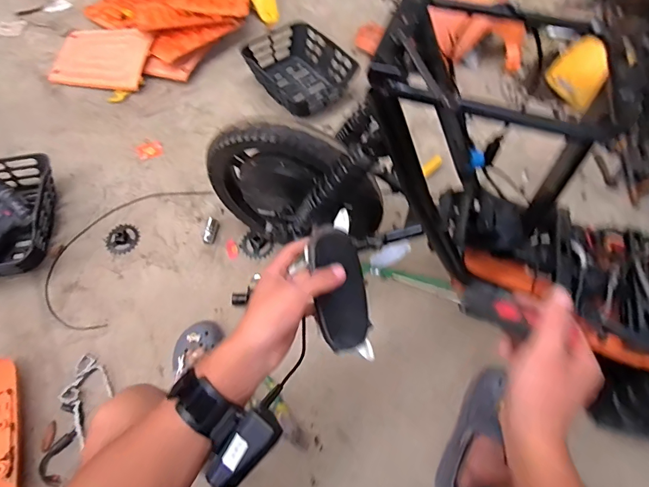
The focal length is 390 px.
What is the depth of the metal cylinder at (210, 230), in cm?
103.3
